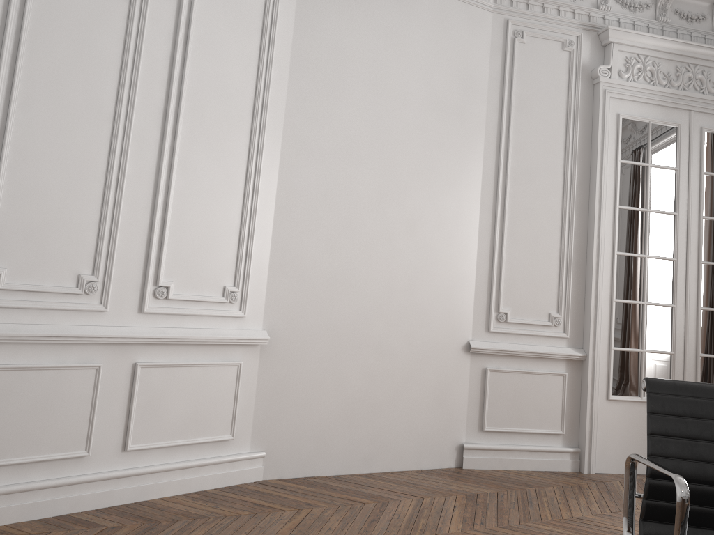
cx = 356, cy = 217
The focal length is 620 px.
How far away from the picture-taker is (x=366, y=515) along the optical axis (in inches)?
118

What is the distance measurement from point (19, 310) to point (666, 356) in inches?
160

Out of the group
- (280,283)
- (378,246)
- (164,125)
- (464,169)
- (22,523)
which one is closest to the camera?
(22,523)

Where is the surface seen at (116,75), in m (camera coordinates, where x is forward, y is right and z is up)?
(2.93, -1.15, 0.68)

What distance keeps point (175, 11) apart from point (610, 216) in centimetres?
317

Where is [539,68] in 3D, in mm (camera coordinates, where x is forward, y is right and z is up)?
(4433, 1312, 1072)

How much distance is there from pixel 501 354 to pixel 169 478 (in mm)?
2237

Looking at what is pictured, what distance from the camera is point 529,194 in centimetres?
432

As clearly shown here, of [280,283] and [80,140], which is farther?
[280,283]

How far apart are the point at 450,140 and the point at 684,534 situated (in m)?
3.15

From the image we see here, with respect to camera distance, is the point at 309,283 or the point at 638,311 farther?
the point at 638,311

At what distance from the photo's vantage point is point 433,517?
305 centimetres

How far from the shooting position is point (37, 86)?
106 inches

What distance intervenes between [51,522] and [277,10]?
9.17ft

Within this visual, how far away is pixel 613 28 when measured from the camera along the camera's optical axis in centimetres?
444

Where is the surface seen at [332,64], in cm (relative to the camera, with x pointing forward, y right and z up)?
(377, -15, 94)

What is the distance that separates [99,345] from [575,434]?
315cm

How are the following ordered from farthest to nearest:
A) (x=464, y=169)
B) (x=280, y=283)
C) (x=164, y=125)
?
(x=464, y=169), (x=280, y=283), (x=164, y=125)

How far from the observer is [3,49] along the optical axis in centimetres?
259

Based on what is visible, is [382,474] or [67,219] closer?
[67,219]

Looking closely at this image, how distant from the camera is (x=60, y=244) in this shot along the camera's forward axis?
8.98ft

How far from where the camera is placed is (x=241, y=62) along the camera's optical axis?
341 centimetres

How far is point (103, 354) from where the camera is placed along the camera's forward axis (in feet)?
9.36
